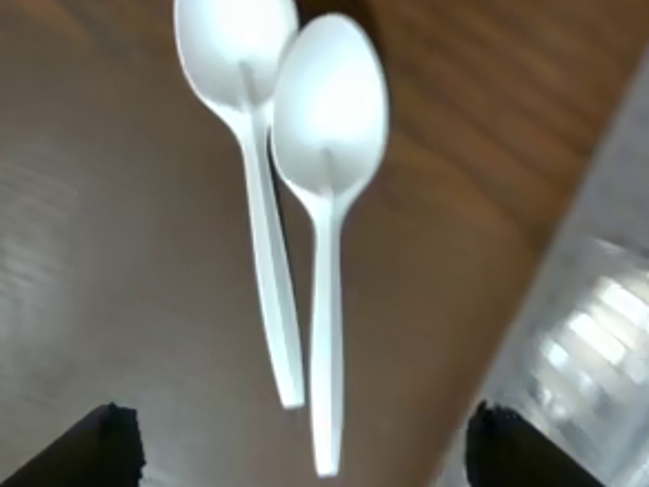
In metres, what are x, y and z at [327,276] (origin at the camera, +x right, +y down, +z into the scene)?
(0.001, 0.011, 0.252)

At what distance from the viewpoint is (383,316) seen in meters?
0.263

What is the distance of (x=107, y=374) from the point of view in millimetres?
252

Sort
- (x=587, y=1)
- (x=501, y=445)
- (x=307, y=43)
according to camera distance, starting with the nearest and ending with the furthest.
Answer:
(x=501, y=445) < (x=307, y=43) < (x=587, y=1)

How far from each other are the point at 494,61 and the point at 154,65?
112mm

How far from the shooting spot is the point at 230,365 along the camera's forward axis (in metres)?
0.259

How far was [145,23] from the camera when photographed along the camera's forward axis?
217mm

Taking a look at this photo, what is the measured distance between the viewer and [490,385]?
0.274 meters

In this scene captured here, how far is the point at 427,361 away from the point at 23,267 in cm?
14.6

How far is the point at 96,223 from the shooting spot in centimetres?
23.5

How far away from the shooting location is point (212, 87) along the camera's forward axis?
218 millimetres

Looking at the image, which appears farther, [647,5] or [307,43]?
[647,5]

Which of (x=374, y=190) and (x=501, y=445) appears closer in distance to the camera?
(x=501, y=445)

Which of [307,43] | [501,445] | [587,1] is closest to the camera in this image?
[501,445]

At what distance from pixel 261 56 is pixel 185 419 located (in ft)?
0.432

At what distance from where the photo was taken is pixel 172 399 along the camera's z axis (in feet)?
0.849

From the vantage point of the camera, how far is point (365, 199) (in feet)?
0.812

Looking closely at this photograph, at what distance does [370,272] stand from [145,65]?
0.103m

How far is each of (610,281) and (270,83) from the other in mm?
126

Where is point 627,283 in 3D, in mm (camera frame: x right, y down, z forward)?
(96, 12, 233)

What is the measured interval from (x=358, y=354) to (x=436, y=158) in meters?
0.076

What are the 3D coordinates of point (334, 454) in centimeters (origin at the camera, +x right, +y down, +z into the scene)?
(0.3, 7.8, 27.6)

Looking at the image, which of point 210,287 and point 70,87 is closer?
point 70,87
